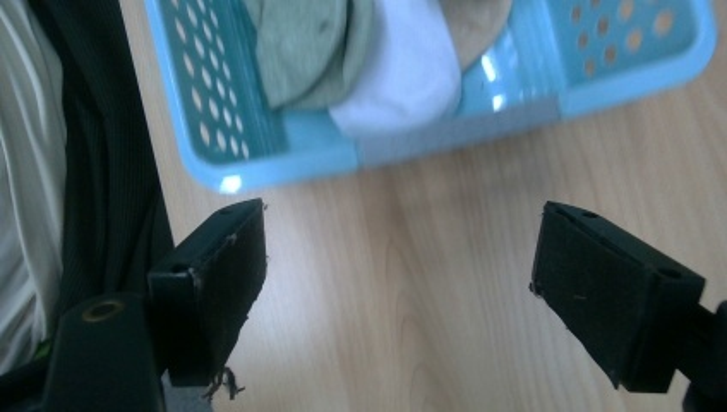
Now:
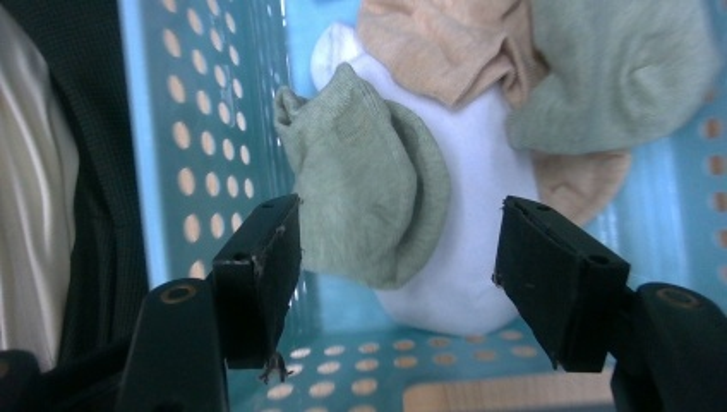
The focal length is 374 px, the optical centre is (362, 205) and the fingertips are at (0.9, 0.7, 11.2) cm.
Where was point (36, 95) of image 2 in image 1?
[17, 3]
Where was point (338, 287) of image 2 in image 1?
[302, 125]
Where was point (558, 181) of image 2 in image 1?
[463, 20]
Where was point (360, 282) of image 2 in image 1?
[320, 110]
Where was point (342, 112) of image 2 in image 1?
out of view
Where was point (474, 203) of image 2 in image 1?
[397, 32]
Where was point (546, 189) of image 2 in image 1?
[454, 28]
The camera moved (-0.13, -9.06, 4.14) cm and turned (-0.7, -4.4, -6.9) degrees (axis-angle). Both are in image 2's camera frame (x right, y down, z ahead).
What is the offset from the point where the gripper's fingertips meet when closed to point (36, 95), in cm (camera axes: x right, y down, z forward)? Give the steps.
Match in image 1: (17, 3)
Lens distortion: small
Without the rotation = (17, 3) rotated by (0.7, 4.4, 6.9) degrees = (89, -27)
Shift in y = -27 − 95 = -122 px
Pixels from centre = -27 − 205 = -232 px
Depth = (focal length × move down − pixels from centre × move ahead) / shift = (374 × (-9.06) − (-232) × 4.14) / (-122) = (-3388.44 − (-960.48)) / (-122) = -2427.96 / (-122) = 19.9 cm
Right of the camera ≈ -17.5 cm
Down from the camera ≈ -5.9 cm
From the fingertips = (right, down, depth) − fingertips = (-17.5, -5.9, 19.9) − (0.9, 0.7, 11.2) = (-18.4, -6.6, 8.7) cm
Is that point where the fingertips would close? no
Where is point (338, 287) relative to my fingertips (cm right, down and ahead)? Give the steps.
Match in image 1: (302, 125)
Lens distortion: small
Without the rotation = (302, 125) rotated by (0.7, 4.4, 6.9) degrees = (341, 116)
Shift in y = 116 − 287 = -171 px
Pixels from centre = 116 − 205 = -89 px
Depth = (focal length × move down − pixels from centre × move ahead) / shift = (374 × (-9.06) − (-89) × 4.14) / (-171) = (-3388.44 − (-368.46)) / (-171) = -3019.98 / (-171) = 17.7 cm
Right of the camera = (x − centre x) × depth / focal length = (338 − 362) × 17.7 / 374 = -1.1 cm
Down from the camera = (y − centre y) × depth / focal length = (287 − 205) × 17.7 / 374 = 3.9 cm
From the fingertips = (right, down, depth) − fingertips = (-1.1, 3.9, 17.7) − (0.9, 0.7, 11.2) = (-2.0, 3.2, 6.5) cm
Is that point where the fingertips would close? no
